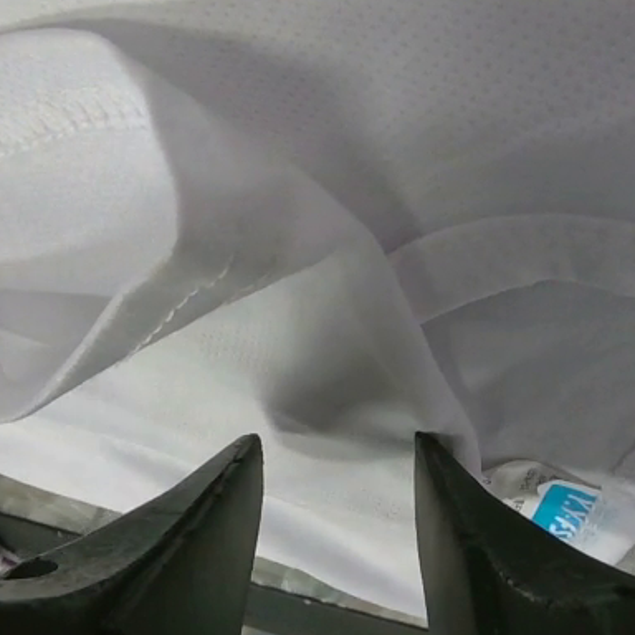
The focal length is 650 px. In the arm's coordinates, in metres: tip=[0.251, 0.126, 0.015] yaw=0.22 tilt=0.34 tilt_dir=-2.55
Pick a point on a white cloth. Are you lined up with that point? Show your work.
White cloth: pixel (548, 219)
Spot straight below the gripper: (340, 441)
Error right in the image ≈ 0.030 m
Error up in the image ≈ 0.070 m
Image right, in the arm's axes = (cos(yaw), sin(yaw)) = (cos(0.22), sin(0.22)) = (0.976, 0.218)
Image up, in the arm's axes = (-sin(yaw), cos(yaw)) = (-0.218, 0.976)
Move = error right × image right + error up × image up = 0.030 × (0.976, 0.218) + 0.070 × (-0.218, 0.976) = (0.014, 0.075) m
Goal = tip + move = (0.251, 0.126) + (0.014, 0.075) = (0.265, 0.201) m
Distance to move = √(0.014² + 0.075²) = 0.076 m
Lined up (within 0.02 m)? 0.076 ≥ 0.02, so no
